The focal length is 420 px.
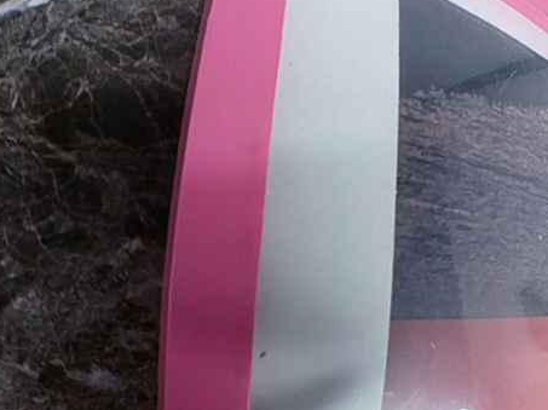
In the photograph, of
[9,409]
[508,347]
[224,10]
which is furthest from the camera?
[508,347]

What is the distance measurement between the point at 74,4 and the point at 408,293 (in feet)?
0.461

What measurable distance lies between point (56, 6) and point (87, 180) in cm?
5.5

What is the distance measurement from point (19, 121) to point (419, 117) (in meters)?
0.128

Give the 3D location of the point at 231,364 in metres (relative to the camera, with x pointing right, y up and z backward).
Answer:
(-0.012, -0.044, -0.108)

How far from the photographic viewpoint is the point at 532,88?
0.169 metres

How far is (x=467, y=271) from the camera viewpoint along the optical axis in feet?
0.466

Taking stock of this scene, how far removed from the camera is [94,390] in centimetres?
9.7

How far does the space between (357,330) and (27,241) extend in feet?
0.326

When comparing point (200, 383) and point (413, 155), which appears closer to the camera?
point (200, 383)

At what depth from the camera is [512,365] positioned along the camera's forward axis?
14.8 cm

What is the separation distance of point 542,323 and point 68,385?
0.624 feet

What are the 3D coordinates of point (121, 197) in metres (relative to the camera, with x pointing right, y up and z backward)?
(-0.041, 0.002, -0.106)

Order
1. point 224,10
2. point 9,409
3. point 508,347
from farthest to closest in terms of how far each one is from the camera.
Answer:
point 508,347
point 224,10
point 9,409

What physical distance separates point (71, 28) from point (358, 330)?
126 mm

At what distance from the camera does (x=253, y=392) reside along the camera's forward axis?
0.109 meters

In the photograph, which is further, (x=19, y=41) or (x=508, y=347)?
(x=508, y=347)

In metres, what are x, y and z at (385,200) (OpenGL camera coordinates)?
(0.036, 0.002, -0.132)

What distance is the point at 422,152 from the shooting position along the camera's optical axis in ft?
0.457

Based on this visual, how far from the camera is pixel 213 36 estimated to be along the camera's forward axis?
0.117 metres

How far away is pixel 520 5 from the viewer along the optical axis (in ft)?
0.576

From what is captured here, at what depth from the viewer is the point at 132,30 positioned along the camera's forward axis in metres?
0.111

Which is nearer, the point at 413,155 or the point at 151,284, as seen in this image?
the point at 151,284
